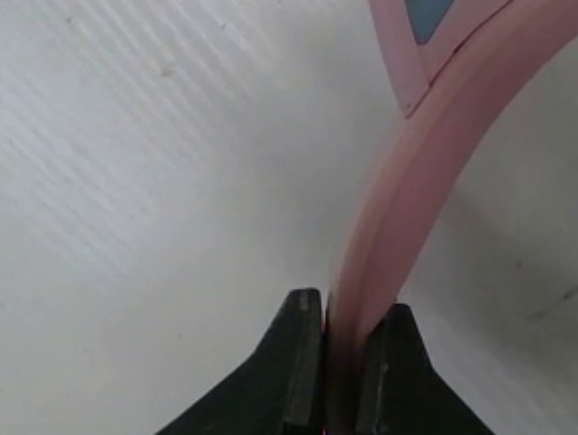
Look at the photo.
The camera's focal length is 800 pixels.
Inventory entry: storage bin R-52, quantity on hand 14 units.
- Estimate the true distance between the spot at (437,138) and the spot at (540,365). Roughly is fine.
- Looks like 4 inches.
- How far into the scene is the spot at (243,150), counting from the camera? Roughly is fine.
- 8 inches, roughly.
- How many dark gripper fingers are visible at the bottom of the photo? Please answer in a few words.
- Two gripper fingers.
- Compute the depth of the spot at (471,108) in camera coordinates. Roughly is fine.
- 4 inches.
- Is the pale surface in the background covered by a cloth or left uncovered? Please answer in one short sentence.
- The pale surface is left uncovered.
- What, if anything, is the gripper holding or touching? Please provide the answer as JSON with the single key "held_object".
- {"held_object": "pink curved band"}
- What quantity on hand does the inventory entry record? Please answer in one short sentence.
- The inventory entry records 14 units on hand.
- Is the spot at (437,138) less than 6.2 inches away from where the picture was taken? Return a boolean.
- True
